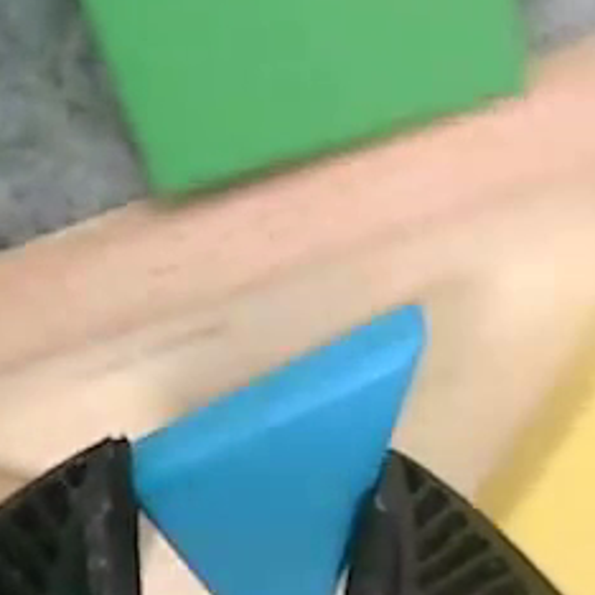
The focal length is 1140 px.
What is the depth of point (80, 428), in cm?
13.4
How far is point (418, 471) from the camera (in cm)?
12.1
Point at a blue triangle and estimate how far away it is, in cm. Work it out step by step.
Position in the image: (255, 484)
Edges: (161, 430), (360, 500)
Span in the image = sqrt((360 - 161)**2 + (500 - 430)**2) = 211 px
Actual span ~ 2.3 cm
Distance from the camera = focal length * actual span / span in the image = 1140 * 2.3 / 211 = 12.4 cm
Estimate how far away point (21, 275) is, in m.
0.125
